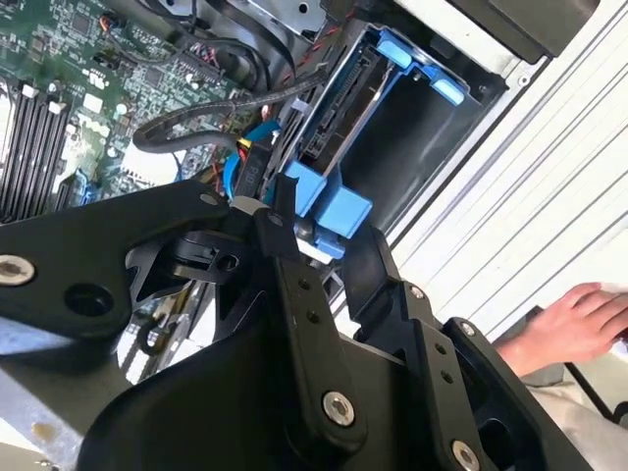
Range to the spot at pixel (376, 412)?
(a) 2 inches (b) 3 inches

(b)

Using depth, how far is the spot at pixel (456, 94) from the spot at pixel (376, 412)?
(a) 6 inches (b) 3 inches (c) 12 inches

(a)

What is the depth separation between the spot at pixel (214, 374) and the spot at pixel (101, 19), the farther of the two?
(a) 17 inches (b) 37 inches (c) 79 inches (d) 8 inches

(d)

